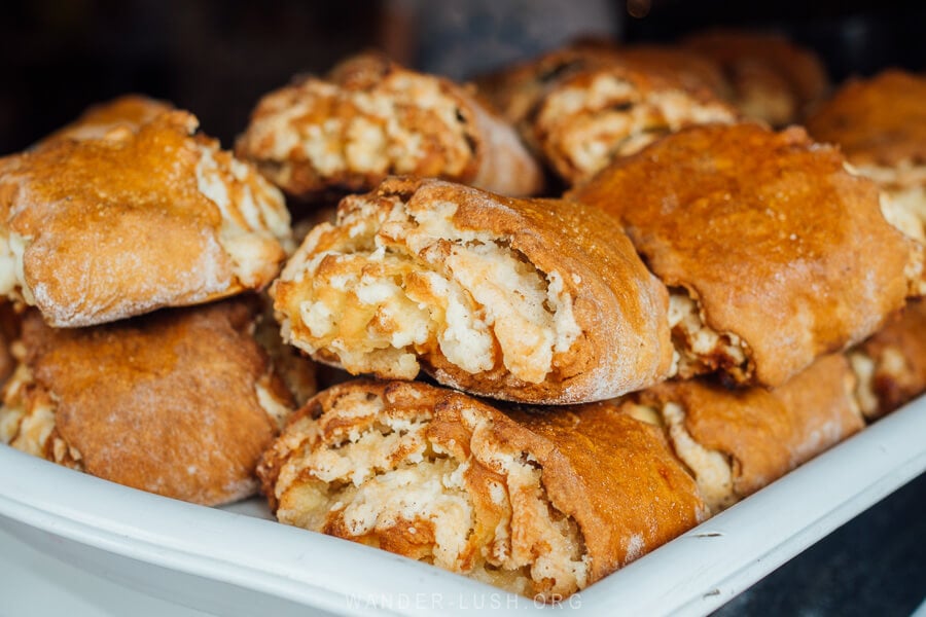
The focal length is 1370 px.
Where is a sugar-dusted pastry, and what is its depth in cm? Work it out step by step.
Pixel: (481, 482)
Endpoints: (264, 455), (703, 513)
Span in the image = √((703 - 264)² + (513 - 455)²) = 443 px
Actual span ≈ 10.0 cm
Distance = focal length · actual span / span in the image = 1370 · 10.0 / 443 = 30.9 cm
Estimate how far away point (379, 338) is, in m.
0.319
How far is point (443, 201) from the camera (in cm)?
32.2
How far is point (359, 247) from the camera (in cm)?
33.4
